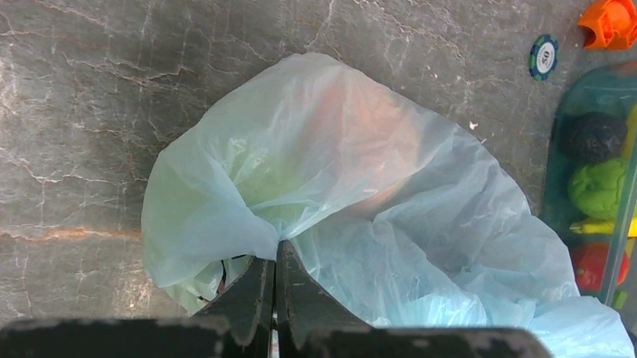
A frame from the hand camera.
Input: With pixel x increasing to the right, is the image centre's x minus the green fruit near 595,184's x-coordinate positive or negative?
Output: negative
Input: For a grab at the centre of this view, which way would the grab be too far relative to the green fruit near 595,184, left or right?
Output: left
